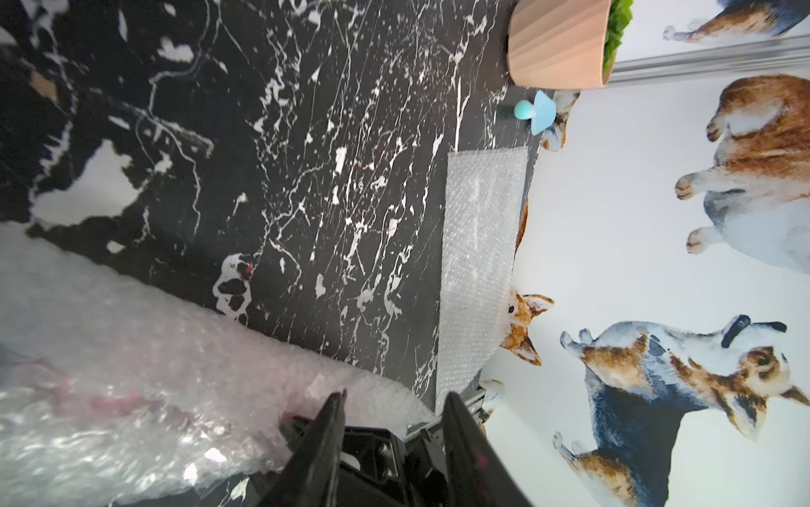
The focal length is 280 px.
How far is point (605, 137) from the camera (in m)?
0.64
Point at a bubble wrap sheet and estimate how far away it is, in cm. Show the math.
Pixel: (485, 175)
Opposite edges: (466, 386), (488, 150)
Size in the image = √((488 − 466)² + (386 − 150)²) = 237 px
Real size ≈ 39.6 cm
Distance = focal length × real size ÷ size in the image = 280 × 39.6 ÷ 237 = 46.8 cm
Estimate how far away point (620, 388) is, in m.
0.55
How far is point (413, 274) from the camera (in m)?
0.35
